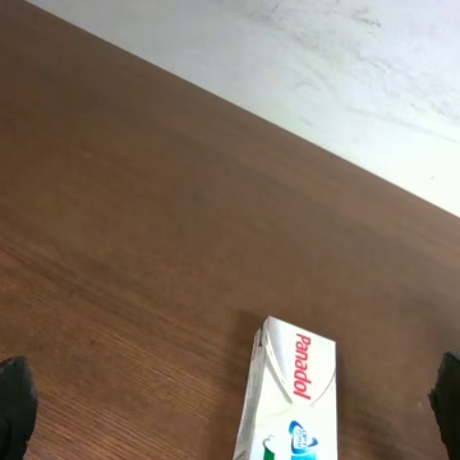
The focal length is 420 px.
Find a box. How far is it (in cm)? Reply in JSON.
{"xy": [286, 429], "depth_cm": 22.3}
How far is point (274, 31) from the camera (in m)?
0.542
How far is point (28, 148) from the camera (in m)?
0.366
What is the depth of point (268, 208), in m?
0.433
